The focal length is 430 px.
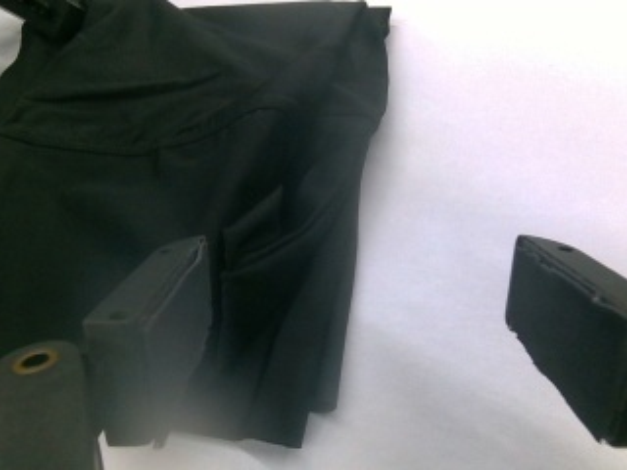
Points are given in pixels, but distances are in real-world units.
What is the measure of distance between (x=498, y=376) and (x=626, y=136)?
13.9 cm

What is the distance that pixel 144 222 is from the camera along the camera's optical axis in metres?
0.186

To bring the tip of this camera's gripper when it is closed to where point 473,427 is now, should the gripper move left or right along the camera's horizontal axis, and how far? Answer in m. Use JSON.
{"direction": "right", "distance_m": 0.039}

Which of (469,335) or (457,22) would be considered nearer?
(469,335)

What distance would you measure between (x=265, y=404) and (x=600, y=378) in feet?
0.330

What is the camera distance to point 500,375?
0.140 metres

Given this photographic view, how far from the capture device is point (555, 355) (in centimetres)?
7.9

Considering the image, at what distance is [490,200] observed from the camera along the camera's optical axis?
0.595 feet

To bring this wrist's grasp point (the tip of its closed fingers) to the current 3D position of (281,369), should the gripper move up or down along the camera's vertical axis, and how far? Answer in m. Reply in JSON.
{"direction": "down", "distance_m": 0.039}

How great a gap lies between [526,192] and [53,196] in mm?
214

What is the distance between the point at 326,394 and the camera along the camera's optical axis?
14.1cm

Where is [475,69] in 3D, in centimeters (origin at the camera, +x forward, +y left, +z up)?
(23.4, -9.0, 9.2)

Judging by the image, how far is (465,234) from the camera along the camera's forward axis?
0.568 feet

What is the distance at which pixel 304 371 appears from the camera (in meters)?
0.144

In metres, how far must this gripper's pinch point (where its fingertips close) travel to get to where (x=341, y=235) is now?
0.061

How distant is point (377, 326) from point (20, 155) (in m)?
0.195

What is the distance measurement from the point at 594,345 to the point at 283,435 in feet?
0.316

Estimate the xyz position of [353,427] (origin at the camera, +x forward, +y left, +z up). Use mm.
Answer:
(135, -13, -61)

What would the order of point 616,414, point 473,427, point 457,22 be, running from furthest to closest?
point 457,22
point 473,427
point 616,414

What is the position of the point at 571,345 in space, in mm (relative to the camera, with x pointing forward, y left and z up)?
(75, -46, -20)

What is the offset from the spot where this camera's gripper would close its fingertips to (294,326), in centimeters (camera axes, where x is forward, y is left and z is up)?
(3.9, 1.7, -2.6)

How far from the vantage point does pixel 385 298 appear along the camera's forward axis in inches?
6.29

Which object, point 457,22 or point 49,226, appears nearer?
point 49,226

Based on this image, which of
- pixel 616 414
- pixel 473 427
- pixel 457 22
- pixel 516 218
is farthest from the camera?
pixel 457 22

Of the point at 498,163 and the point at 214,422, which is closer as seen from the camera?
the point at 214,422

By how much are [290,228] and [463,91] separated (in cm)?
12.5

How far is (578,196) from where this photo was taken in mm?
179
